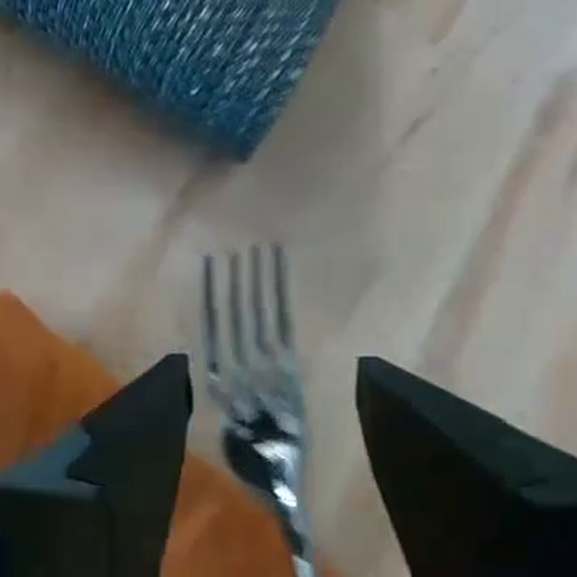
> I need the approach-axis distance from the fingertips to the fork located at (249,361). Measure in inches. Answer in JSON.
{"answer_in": 1.4}
